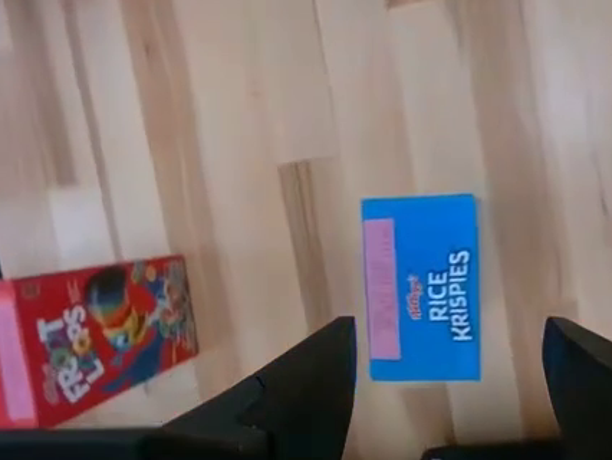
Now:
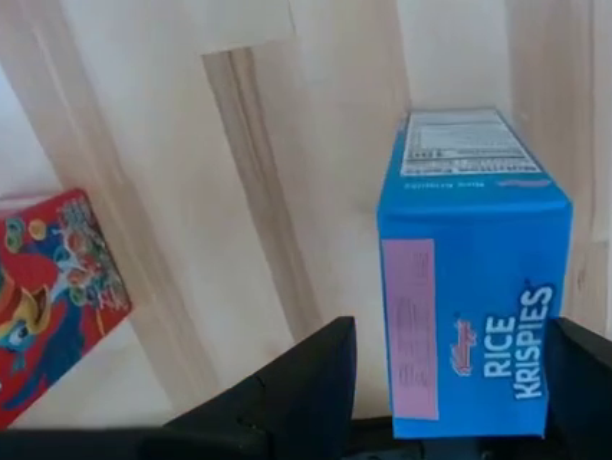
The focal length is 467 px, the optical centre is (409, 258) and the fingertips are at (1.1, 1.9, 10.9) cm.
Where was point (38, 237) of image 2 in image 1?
[150, 279]
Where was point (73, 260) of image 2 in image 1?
[167, 302]
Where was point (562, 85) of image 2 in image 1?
[524, 186]
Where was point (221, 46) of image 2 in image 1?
[291, 159]
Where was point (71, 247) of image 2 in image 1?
[167, 293]
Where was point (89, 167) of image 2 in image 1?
[192, 241]
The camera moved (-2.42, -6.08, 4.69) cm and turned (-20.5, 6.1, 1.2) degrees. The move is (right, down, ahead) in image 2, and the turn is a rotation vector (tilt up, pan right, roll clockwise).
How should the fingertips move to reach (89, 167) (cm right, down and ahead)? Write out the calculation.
In image 1: (192, 241)
Lens distortion: small
Without the rotation = (192, 241) rotated by (20.5, -6.1, -1.2) degrees = (104, 63)
Parallax in y = 63 - 167 = -104 px
Pixels from centre = 63 - 258 = -195 px
Depth = (focal length · move down - pixels from centre · move ahead) / parallax = (467 · (-6.08) - (-195) · 4.69) / (-104) = (-2839.36 - (-914.55)) / (-104) = -1924.81 / (-104) = 18.5 cm
Right of the camera ≈ -12.8 cm
Down from the camera ≈ -3.7 cm
From the fingertips = (right, down, depth) - fingertips = (-12.8, -3.7, 18.5) - (1.1, 1.9, 10.9) = (-13.9, -5.6, 7.6) cm
Is that point where the fingertips would close? no
